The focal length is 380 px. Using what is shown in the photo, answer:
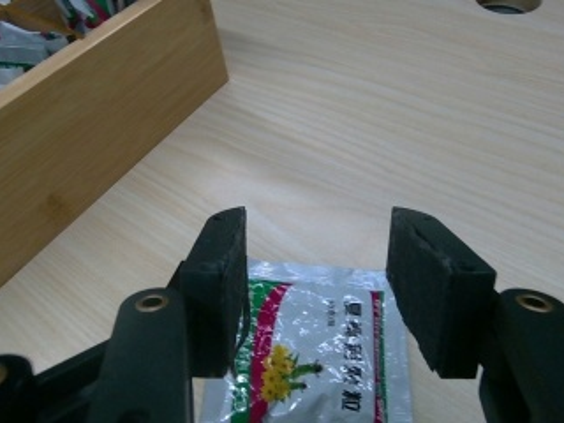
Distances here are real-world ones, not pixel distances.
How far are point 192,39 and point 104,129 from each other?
78 millimetres

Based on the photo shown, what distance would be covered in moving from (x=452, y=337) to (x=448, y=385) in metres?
0.098

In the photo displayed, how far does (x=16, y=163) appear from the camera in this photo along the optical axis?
0.580ft

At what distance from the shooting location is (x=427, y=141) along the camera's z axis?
0.228 metres

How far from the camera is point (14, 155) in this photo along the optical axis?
0.175 meters

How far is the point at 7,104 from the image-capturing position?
16.4cm

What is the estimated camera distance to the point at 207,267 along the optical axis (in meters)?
0.072

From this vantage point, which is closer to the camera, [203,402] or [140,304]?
[140,304]

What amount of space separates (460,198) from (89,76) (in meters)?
0.201

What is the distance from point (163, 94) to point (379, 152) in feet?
0.444

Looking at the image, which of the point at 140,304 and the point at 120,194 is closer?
the point at 140,304

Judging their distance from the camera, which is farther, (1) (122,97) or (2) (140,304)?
(1) (122,97)

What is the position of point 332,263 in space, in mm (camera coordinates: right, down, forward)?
(25, 25, 188)

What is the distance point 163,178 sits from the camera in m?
0.230

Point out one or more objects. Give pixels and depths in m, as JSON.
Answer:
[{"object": "silver tea packet", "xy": [312, 351], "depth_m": 0.162}]

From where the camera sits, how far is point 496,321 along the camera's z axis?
68mm

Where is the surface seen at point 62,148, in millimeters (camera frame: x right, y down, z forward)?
(-111, -32, 193)

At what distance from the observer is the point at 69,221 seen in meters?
0.214
